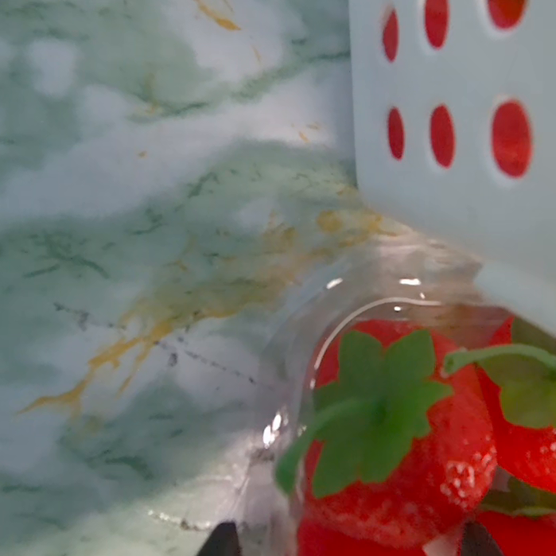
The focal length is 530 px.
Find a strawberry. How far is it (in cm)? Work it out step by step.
Position in the image: (396, 439)
Endpoints: (313, 402), (492, 475)
Span in the image = √((492 - 313)² + (475 - 402)²) = 193 px
Actual span ≈ 3.6 cm
Distance = focal length · actual span / span in the image = 530 · 3.6 / 193 = 9.9 cm
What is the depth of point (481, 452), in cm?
10.1
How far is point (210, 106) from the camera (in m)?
0.098
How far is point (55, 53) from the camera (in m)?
0.088
